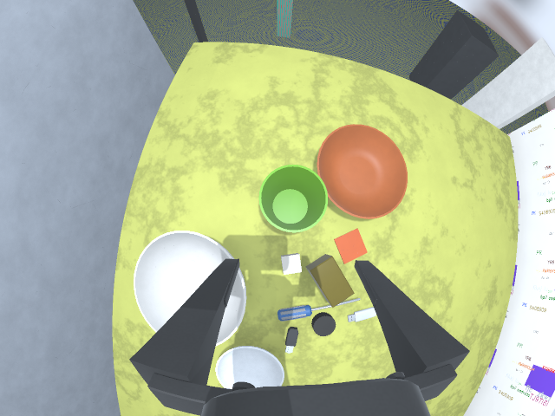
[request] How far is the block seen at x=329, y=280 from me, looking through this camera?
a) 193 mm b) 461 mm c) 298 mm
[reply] c
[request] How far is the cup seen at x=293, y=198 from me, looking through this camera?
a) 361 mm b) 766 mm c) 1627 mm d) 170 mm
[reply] a
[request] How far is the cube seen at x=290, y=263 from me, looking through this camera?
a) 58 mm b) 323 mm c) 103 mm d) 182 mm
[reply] b
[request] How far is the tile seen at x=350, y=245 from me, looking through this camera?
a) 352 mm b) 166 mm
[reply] a
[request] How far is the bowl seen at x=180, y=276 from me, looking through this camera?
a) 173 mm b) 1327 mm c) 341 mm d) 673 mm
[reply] c
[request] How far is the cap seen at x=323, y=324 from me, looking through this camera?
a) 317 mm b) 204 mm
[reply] a
